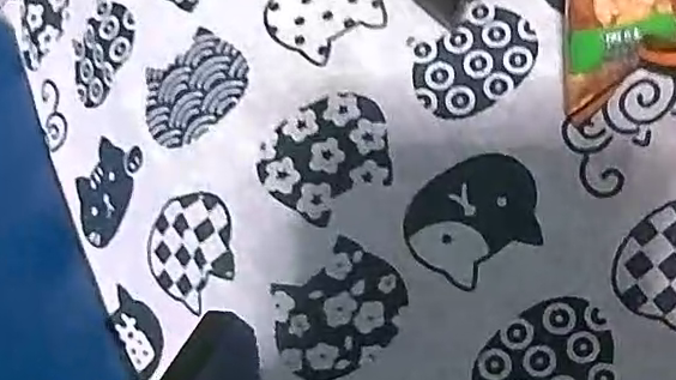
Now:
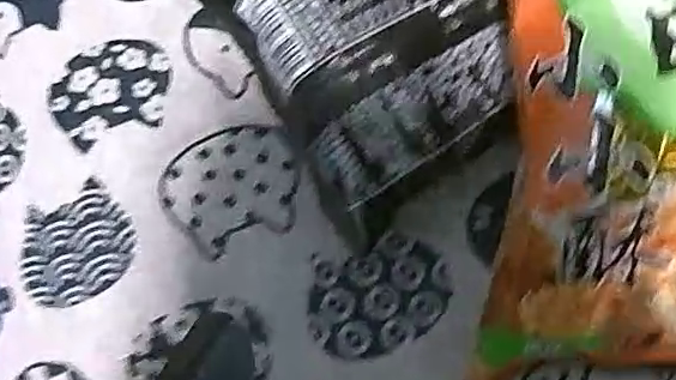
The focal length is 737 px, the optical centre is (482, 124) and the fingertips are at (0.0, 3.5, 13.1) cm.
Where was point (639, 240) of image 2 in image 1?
out of view
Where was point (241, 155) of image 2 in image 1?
out of view
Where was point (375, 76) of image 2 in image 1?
out of view
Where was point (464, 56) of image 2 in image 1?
out of view
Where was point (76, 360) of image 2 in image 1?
[207, 184]
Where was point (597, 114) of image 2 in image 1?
out of view
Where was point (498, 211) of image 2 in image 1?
out of view
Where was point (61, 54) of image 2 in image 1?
out of view
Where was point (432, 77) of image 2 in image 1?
out of view
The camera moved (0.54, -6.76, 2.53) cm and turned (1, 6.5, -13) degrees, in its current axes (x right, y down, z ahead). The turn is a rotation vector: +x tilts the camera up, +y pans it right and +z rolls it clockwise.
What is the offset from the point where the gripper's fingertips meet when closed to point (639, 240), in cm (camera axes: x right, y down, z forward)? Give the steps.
Match in image 1: out of view, so can't triangulate
Depth ≈ 16.2 cm
Right of the camera = (x - centre x) * depth / focal length = (639 - 482) * 16.2 / 737 = 3.5 cm
Down from the camera = (y - centre y) * depth / focal length = (240 - 124) * 16.2 / 737 = 2.5 cm
From the fingertips = (right, down, depth) - fingertips = (3.5, 2.5, 16.2) - (0.0, 3.5, 13.1) = (3.5, -1.0, 3.1) cm
Between the fingers? no
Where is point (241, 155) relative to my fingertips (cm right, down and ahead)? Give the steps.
Match in image 1: out of view, so can't triangulate
Depth ≈ 21.0 cm
Right of the camera ≈ -7.1 cm
Down from the camera ≈ 0.9 cm
From the fingertips = (right, down, depth) - fingertips = (-7.1, 0.9, 21.0) - (0.0, 3.5, 13.1) = (-7.1, -2.6, 7.9) cm
Between the fingers? no
